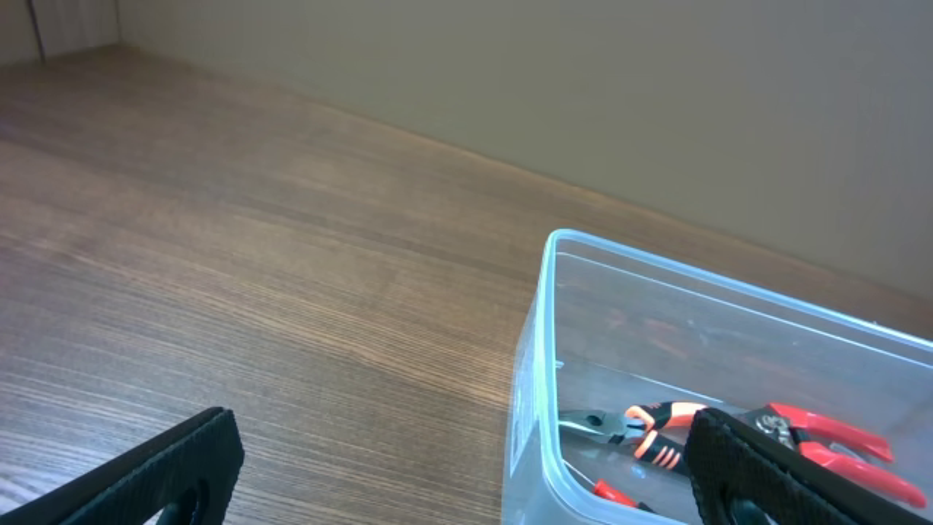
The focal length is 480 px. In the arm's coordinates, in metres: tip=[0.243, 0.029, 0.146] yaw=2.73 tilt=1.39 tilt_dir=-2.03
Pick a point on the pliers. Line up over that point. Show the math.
Pliers: at (789, 423)
Going straight down, the gripper lands: below the picture
Gap right in the picture ≈ 0.269 m
Gap up in the picture ≈ 0.143 m
Picture right, in the arm's axes = (cos(yaw), sin(yaw)) = (cos(2.73), sin(2.73)) = (-0.916, 0.400)
Picture up, in the arm's axes = (-sin(yaw), cos(yaw)) = (-0.400, -0.916)
Move = gap right × picture right + gap up × picture up = 0.269 × (-0.916, 0.400) + 0.143 × (-0.400, -0.916) = (-0.304, -0.023) m
Goal = tip + move = (0.243, 0.029) + (-0.304, -0.023) = (-0.061, 0.006) m
Length of the move = √((-0.304)² + (-0.023)²) = 0.305 m
Lined up already (within 0.02 m)? 0.305 ≥ 0.02, so no
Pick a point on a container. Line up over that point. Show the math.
Container: at (649, 330)
Going straight down, the gripper lands: below the picture
Gap right in the picture ≈ 0.165 m
Gap up in the picture ≈ 0.188 m
Picture right, in the arm's axes = (cos(yaw), sin(yaw)) = (cos(2.73), sin(2.73)) = (-0.916, 0.400)
Picture up, in the arm's axes = (-sin(yaw), cos(yaw)) = (-0.400, -0.916)
Move = gap right × picture right + gap up × picture up = 0.165 × (-0.916, 0.400) + 0.188 × (-0.400, -0.916) = (-0.226, -0.106) m
Goal = tip + move = (0.243, 0.029) + (-0.226, -0.106) = (0.017, -0.077) m
Length of the move = √((-0.226)² + (-0.106)²) = 0.250 m
Lined up already (within 0.02 m)? 0.250 ≥ 0.02, so no
